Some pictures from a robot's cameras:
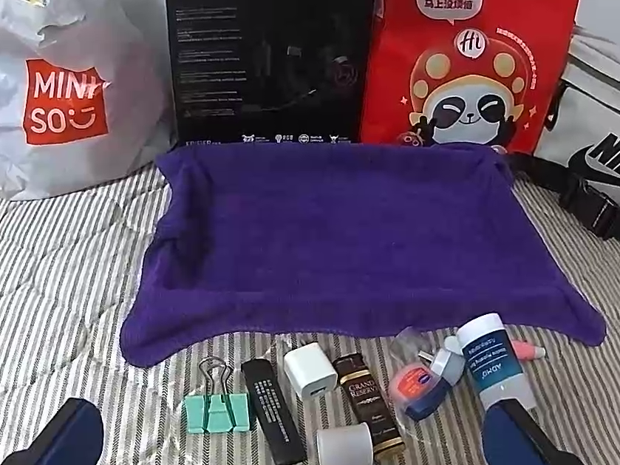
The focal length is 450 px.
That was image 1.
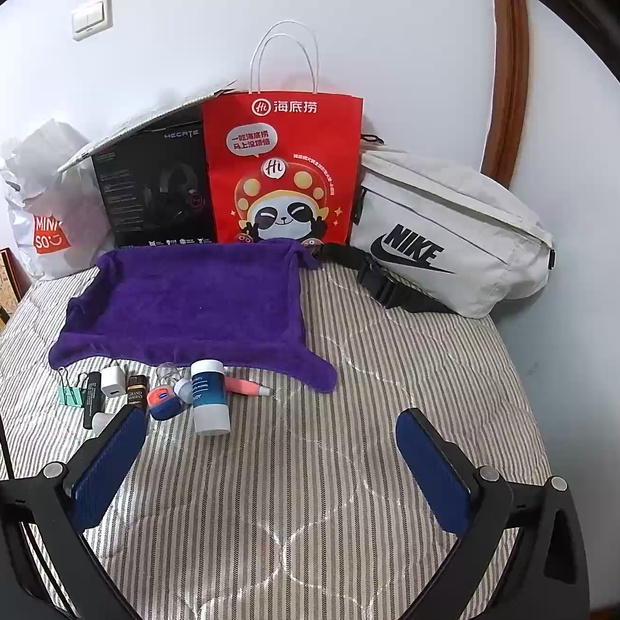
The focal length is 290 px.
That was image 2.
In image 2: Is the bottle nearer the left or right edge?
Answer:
left
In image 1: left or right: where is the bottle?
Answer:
right
